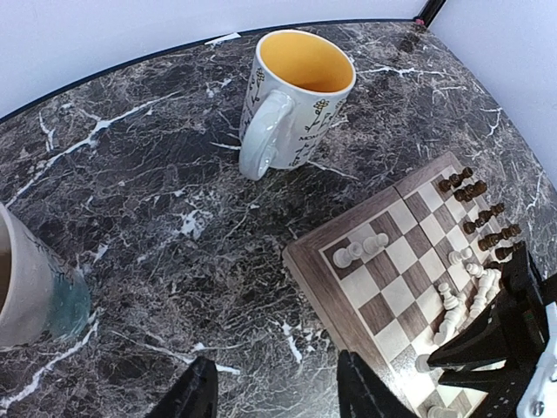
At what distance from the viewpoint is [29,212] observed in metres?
0.238

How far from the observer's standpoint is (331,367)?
246 millimetres

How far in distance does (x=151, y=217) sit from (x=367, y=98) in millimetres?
332

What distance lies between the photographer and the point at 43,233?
235 mm

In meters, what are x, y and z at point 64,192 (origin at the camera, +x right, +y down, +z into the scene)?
(-0.212, -0.019, 0.256)

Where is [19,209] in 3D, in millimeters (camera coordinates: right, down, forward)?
(-264, -1, 236)

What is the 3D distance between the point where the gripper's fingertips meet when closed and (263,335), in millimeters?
165

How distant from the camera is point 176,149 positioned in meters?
0.302

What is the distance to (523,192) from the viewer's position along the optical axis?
1.374ft

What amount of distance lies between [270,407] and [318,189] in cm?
22.2

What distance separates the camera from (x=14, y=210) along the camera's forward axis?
234 millimetres

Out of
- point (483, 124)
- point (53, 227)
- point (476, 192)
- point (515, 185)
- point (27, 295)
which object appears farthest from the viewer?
point (483, 124)

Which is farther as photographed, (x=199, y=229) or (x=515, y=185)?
(x=515, y=185)

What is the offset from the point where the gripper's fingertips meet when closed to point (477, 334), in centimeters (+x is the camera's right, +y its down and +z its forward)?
(13.5, 2.9, 6.2)

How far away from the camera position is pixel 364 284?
25.9 cm

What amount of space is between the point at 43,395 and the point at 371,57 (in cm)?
63.3

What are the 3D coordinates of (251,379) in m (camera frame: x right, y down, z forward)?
(-0.017, 0.146, 0.230)

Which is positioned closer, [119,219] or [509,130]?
[119,219]

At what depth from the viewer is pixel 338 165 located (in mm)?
337

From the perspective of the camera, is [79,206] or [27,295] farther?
[79,206]

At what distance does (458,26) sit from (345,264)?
75.2cm

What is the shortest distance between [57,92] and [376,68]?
48.4 cm

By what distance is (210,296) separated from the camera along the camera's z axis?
0.827 feet

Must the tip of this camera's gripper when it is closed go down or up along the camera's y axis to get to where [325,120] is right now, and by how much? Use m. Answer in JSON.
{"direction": "up", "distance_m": 0.130}

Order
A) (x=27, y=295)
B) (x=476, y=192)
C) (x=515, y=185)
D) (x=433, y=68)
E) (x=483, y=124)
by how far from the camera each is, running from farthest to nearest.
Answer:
(x=433, y=68)
(x=483, y=124)
(x=515, y=185)
(x=476, y=192)
(x=27, y=295)

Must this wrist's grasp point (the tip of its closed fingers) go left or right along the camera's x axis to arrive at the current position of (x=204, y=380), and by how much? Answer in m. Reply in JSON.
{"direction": "left", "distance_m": 0.021}

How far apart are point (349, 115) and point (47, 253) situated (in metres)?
0.367
